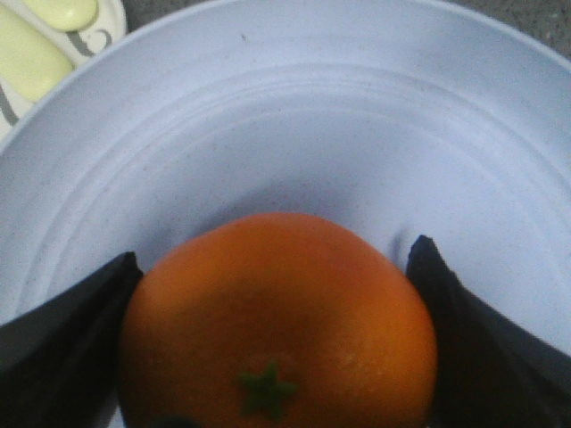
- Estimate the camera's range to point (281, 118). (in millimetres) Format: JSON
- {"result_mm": 157}
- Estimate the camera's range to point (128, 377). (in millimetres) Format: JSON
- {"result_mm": 86}
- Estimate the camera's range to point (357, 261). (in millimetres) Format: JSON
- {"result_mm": 91}
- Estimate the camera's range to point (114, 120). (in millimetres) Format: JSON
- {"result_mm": 142}
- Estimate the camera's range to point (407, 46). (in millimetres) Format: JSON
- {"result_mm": 148}
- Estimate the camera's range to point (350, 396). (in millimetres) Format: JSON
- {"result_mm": 77}
